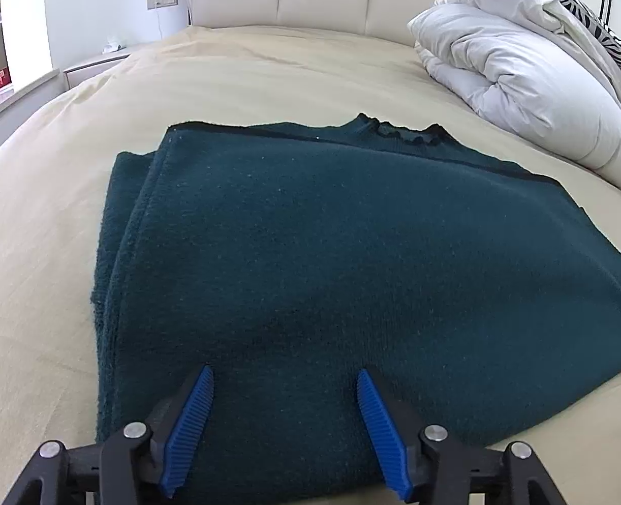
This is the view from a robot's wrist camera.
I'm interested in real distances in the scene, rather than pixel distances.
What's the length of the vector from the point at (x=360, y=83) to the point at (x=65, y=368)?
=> About 54.8 centimetres apart.
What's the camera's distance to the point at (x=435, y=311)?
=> Maybe 13.8 centimetres.
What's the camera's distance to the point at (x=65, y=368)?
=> Looks like 10.0 centimetres.
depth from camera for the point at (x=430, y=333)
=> Its depth is about 13.0 centimetres.
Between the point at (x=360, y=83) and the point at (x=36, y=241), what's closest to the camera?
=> The point at (x=36, y=241), it seems.
